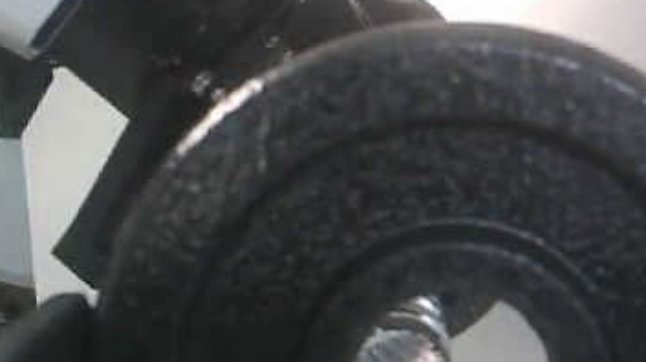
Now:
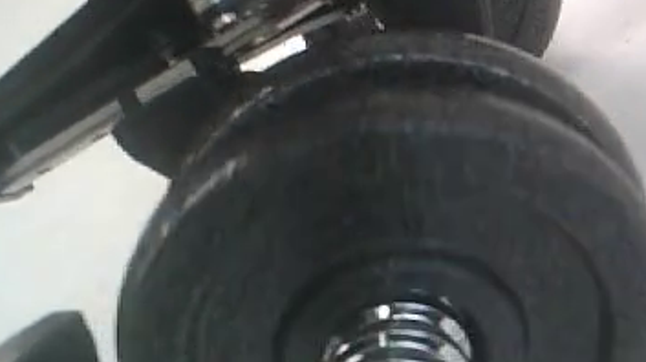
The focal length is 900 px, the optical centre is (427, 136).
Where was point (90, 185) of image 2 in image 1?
hidden
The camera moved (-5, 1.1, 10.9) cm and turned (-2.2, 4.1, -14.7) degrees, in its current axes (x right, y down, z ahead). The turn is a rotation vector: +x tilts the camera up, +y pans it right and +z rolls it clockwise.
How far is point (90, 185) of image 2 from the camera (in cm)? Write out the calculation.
Match in image 1: hidden, so can't triangulate
Depth ≈ 44.4 cm
